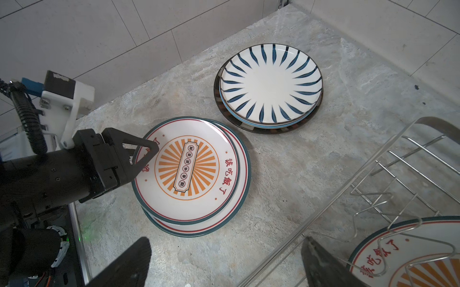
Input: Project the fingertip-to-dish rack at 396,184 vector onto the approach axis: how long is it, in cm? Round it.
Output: That'd be 16 cm.
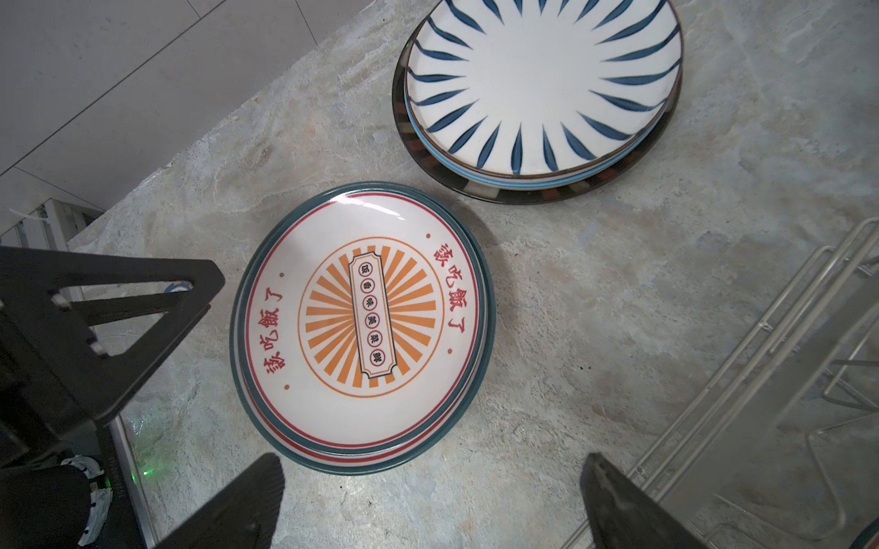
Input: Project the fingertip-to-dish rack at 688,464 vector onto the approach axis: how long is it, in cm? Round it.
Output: That'd be 6 cm.
